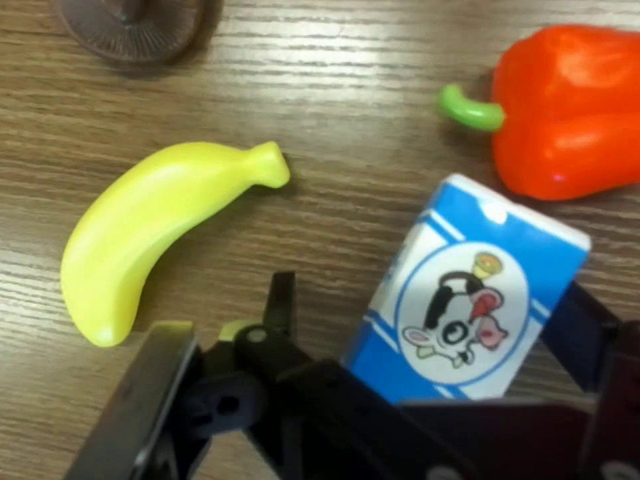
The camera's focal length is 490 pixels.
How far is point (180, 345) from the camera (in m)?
0.11
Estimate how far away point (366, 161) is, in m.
0.18
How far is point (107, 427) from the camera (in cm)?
8.9
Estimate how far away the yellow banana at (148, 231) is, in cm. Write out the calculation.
True span ≈ 8.4 cm
Endpoints: (68, 309), (236, 148)
Span in pixels = sqrt((236 - 68)^2 + (309 - 148)^2) = 233 px
Depth = focal length * true span / span in pixels = 490 * 8.4 / 233 = 17.7 cm
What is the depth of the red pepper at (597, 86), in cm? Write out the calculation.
True span ≈ 4.3 cm
Endpoints: (586, 26), (615, 186)
Span in pixels = sqrt((615 - 586)^2 + (186 - 26)^2) = 163 px
Depth = focal length * true span / span in pixels = 490 * 4.3 / 163 = 12.9 cm
